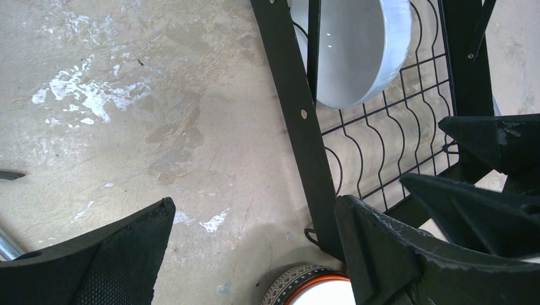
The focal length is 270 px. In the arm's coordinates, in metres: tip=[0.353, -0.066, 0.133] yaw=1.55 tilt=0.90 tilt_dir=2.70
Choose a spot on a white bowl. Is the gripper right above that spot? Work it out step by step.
White bowl: at (346, 82)
Spot straight below the gripper: (205, 178)
Offset right in the picture ≈ 0.110 m
Offset up in the picture ≈ 0.086 m
Picture right, in the arm's axes = (cos(yaw), sin(yaw)) = (cos(1.55), sin(1.55)) = (0.021, 1.000)
Picture up, in the arm's axes = (-sin(yaw), cos(yaw)) = (-1.000, 0.021)
Move = offset right × picture right + offset up × picture up = 0.110 × (0.021, 1.000) + 0.086 × (-1.000, 0.021) = (-0.084, 0.112) m
Target = tip + move = (0.353, -0.066) + (-0.084, 0.112) = (0.269, 0.046) m
Length of the move = √((-0.084)² + 0.112²) = 0.140 m
Lined up (within 0.02 m)? 0.140 ≥ 0.02, so no
